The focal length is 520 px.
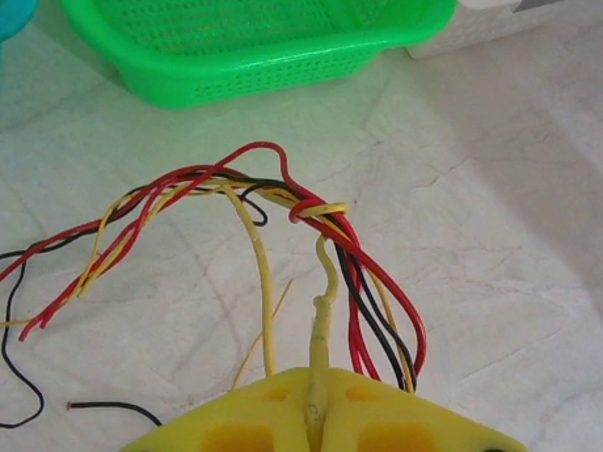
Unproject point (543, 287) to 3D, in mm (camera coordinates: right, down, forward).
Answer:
(192, 49, 406)

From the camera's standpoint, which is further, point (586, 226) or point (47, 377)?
point (586, 226)

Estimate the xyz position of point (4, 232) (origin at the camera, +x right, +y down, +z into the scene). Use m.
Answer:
(-0.176, 0.004, 0.306)

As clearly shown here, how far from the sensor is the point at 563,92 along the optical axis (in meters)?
0.50

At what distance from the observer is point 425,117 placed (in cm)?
43.3

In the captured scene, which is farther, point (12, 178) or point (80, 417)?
point (12, 178)

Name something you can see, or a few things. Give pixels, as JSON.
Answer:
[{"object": "yellow cable", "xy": [320, 319]}]

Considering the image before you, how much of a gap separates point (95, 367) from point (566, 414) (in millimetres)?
323

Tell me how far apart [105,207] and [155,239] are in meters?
0.04

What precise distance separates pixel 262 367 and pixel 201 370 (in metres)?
0.04

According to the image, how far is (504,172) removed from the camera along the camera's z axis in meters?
0.44

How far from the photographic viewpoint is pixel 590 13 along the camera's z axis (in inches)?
22.06

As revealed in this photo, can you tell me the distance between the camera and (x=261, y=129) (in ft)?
1.25

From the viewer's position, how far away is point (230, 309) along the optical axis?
0.33 m

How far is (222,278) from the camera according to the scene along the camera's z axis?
0.34 metres

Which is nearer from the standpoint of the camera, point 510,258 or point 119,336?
point 119,336

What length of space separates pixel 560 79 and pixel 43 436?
1.723ft

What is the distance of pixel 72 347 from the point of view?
296mm
